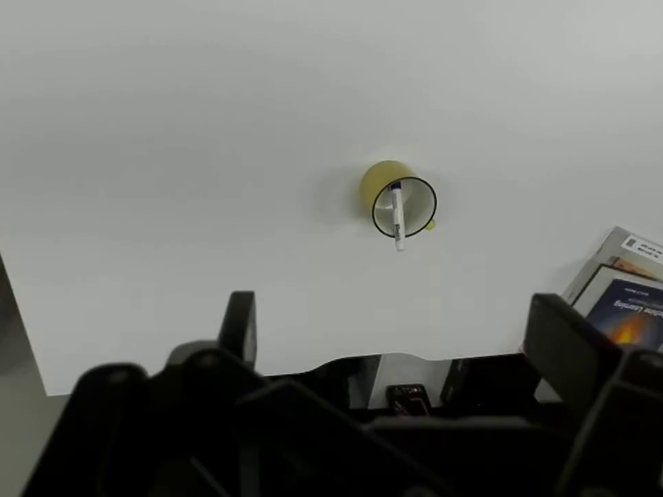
Operator: depth of the spot at x=420, y=301
I need it in centimetres. Reply in plain English.
Robot: Roughly 94.5 centimetres from the viewpoint.
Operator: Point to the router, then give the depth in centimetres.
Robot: I can't tell, because I don't see any router.
Operator: Where in the image do you see the thin white marker, and how far from the camera (in centimetres)?
Robot: x=398, y=217, 75.1 centimetres
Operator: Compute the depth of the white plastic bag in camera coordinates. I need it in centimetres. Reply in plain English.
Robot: I can't spot any white plastic bag.
